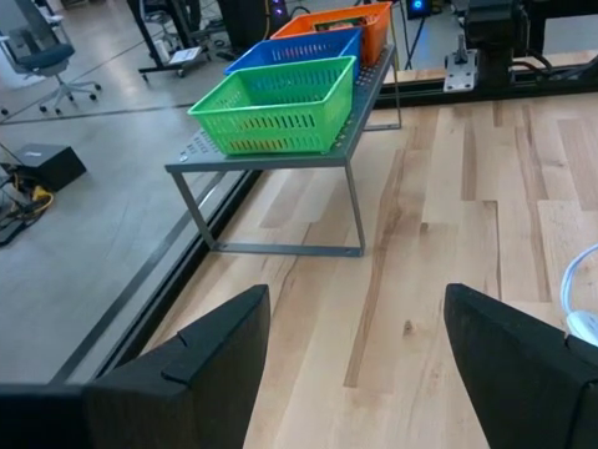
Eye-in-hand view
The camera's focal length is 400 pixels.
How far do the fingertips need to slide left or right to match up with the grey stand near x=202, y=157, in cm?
Left 14.6cm

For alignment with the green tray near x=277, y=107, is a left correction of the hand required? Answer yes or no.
Yes

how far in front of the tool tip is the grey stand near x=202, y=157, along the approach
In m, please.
Approx. 0.350m

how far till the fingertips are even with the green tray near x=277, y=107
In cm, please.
Approx. 28.1cm

